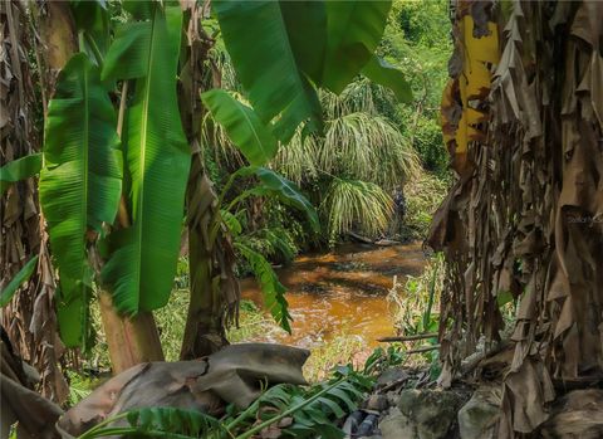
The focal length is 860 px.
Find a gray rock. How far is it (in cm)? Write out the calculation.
Pixel: (430, 411)
Edges: (398, 400), (455, 419)
Span in the image = √((455 - 398)² + (419 - 400)²) = 60 px
Actual span ≈ 26.0 cm
Distance = focal length × actual span / span in the image = 860 × 26.0 / 60 = 372.7 cm
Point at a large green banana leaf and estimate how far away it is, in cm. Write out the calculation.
Pixel: (150, 164)
Edges: (145, 310), (155, 3)
Span in the image = √((155 - 145)² + (310 - 3)²) = 307 px
Actual span ≈ 135.2 cm
Distance = focal length × actual span / span in the image = 860 × 135.2 / 307 = 378.7 cm
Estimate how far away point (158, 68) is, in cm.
381.2
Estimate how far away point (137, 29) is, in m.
3.835
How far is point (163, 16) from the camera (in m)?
3.848
